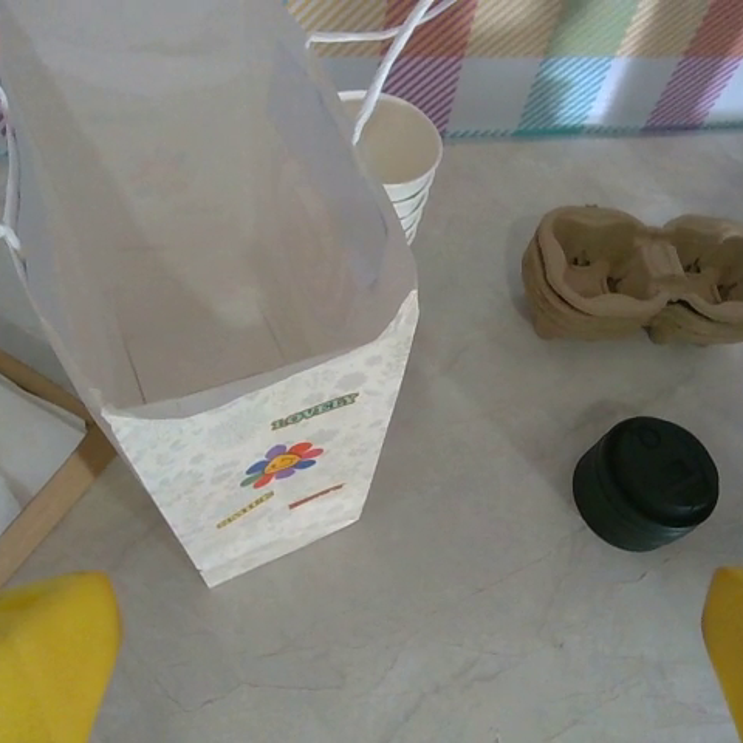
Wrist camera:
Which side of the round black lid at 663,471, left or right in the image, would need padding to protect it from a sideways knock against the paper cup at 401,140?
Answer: left
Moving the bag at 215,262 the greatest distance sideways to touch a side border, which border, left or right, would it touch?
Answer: right
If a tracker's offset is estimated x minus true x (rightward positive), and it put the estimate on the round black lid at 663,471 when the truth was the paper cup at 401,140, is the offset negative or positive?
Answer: positive
